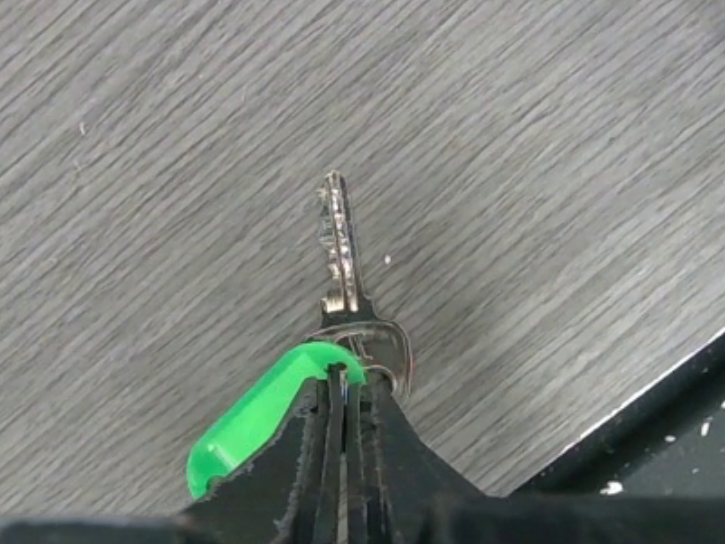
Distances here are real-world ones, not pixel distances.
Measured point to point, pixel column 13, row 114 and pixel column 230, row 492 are 11.8 cm apart.
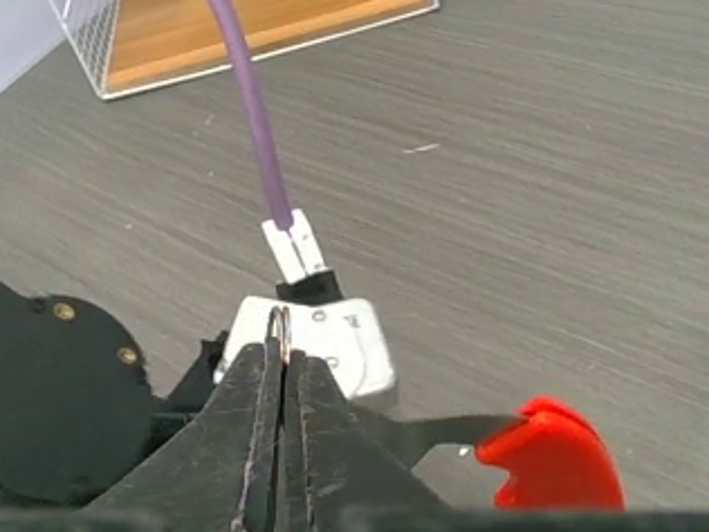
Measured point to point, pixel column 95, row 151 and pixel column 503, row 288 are 36.9 cm apart.
